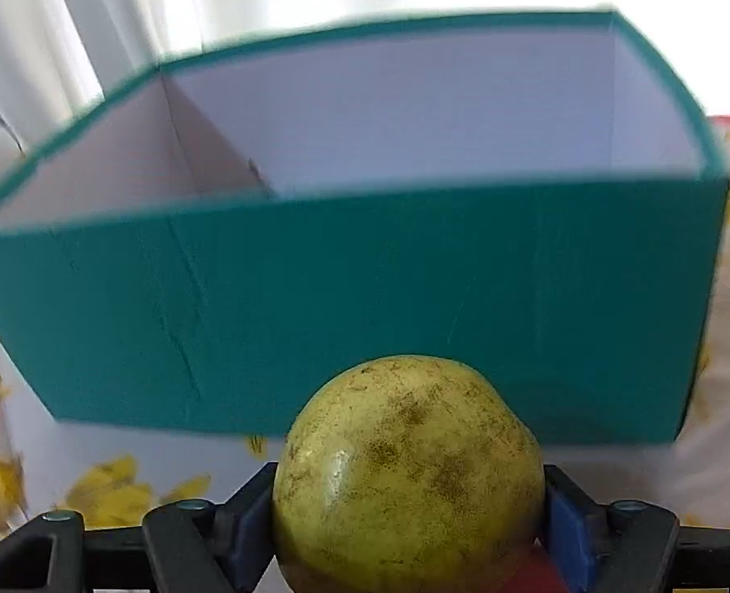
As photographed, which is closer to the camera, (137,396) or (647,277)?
(647,277)

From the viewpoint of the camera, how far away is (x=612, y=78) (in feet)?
1.00

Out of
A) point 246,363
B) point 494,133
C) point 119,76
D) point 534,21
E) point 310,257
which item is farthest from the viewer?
point 119,76

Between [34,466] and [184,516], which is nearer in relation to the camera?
[184,516]

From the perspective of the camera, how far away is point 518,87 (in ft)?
1.06

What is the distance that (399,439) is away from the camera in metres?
0.10

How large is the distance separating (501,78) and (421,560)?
29.2 cm

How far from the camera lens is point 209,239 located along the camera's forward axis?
0.17 metres

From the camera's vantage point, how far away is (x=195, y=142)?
1.280 feet

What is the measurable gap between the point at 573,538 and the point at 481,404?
29 mm

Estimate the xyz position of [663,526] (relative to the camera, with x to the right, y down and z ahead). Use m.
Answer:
(0.047, 0.036, 0.083)

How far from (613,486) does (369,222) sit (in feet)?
0.40

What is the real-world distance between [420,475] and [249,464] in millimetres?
149

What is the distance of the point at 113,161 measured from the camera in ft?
1.06

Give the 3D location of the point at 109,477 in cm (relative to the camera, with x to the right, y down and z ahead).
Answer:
(-11.0, 7.6, 23.6)

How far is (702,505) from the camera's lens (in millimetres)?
173

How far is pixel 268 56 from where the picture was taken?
0.34 metres
